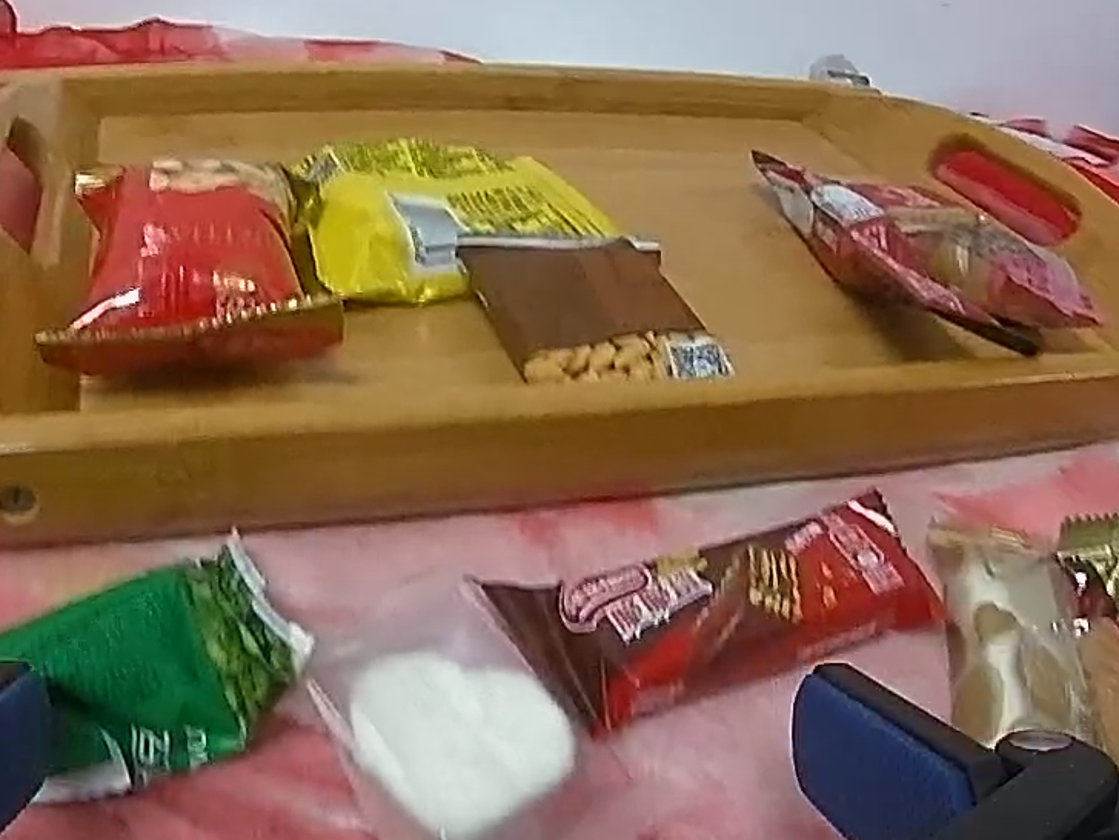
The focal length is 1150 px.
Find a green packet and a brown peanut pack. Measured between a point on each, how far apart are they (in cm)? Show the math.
Green packet: pixel (146, 679), depth ≈ 16.7 cm
Brown peanut pack: pixel (592, 325), depth ≈ 26.4 cm
Offset in the image plane ≈ 10.0 cm
Depth offset = 26.4 - 16.7 = 9.7 cm
Straight-line distance = √(offset in the image plane² + depth offset²) = √(10.0² + 9.7²) = 13.9 cm
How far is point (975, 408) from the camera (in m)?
0.25
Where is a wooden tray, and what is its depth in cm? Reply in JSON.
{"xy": [285, 463], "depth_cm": 21.4}
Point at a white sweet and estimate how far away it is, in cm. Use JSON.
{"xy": [461, 748], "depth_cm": 16.3}
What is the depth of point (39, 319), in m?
0.25
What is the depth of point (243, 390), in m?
0.25
